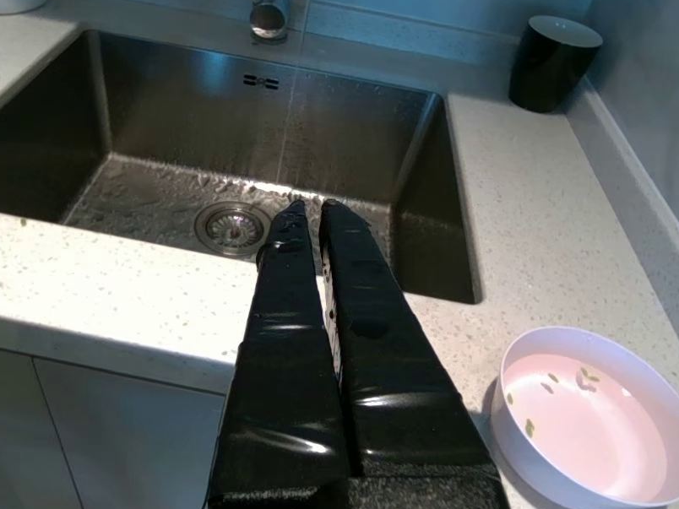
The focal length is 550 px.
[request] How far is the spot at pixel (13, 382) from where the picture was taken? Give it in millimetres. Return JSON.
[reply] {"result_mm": 433}
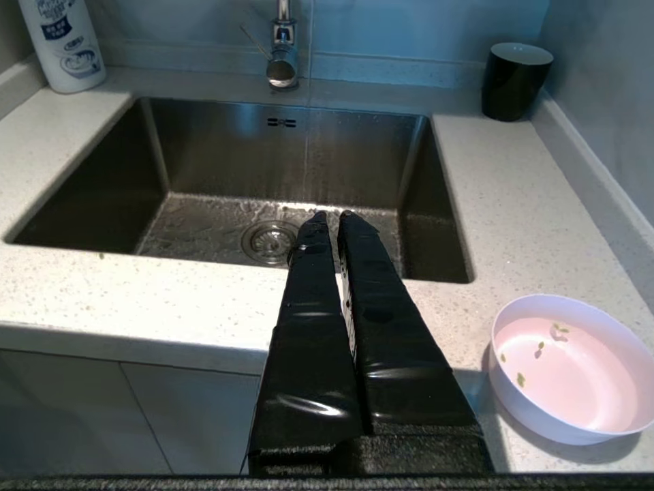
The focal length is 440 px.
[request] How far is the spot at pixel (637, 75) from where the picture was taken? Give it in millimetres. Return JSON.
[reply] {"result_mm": 512}
